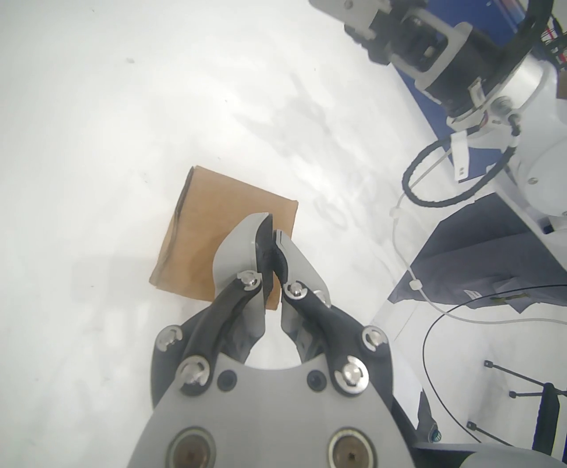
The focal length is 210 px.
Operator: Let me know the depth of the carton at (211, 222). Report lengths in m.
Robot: 0.137 meters
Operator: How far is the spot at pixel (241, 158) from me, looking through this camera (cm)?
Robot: 24.6 centimeters
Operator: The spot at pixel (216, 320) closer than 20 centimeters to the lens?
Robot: yes
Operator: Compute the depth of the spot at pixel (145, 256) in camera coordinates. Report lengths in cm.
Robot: 18.9 centimeters
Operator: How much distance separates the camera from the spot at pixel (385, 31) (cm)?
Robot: 13.8 centimeters
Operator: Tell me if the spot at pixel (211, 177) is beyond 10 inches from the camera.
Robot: no
